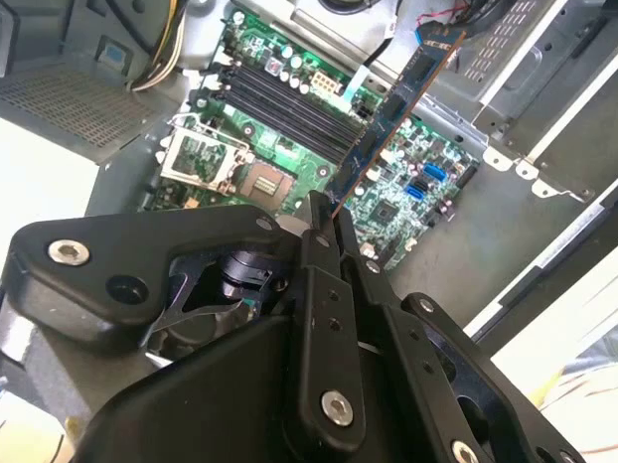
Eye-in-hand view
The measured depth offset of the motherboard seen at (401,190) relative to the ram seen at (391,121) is 22.6cm.
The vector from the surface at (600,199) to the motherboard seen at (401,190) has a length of 17.7cm.
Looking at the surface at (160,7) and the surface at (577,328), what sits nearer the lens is the surface at (160,7).
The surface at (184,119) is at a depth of 32.3cm.
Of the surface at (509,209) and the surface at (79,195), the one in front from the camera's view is the surface at (79,195).
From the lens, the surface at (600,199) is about 20.5cm away.
